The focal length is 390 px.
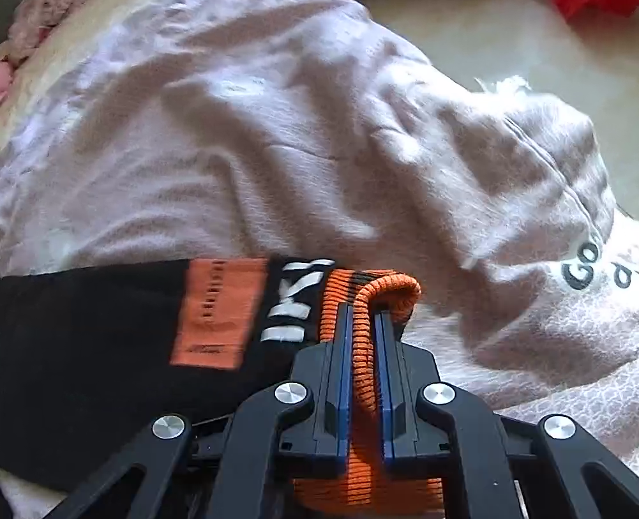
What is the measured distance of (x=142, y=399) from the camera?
14.8 cm

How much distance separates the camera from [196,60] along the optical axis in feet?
0.800

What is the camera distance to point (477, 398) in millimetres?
73

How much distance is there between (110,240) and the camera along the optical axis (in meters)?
0.205

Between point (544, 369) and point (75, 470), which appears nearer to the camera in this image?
point (544, 369)

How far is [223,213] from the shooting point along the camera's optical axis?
0.581 feet

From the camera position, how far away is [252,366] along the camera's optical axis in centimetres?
13.1

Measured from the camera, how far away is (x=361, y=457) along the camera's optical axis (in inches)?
3.72

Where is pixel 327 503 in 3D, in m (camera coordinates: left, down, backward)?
(0.000, 0.068, -0.094)

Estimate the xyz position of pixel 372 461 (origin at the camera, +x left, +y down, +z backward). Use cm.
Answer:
(-1.2, 5.4, -9.3)

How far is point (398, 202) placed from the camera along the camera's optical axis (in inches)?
5.29

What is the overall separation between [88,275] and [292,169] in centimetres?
13.7

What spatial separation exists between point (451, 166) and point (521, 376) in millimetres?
71

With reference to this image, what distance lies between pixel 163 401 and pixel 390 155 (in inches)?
5.13

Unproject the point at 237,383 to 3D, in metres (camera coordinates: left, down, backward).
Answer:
(0.029, 0.044, -0.131)

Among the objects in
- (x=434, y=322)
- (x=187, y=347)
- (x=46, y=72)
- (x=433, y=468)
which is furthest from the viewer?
(x=46, y=72)

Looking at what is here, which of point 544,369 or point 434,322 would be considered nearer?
point 544,369

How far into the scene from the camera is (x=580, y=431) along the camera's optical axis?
59 mm

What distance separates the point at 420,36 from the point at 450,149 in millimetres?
972

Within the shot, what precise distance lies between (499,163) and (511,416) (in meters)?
0.079

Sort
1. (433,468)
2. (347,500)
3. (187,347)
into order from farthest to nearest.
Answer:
(187,347)
(347,500)
(433,468)

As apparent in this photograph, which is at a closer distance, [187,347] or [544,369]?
[544,369]
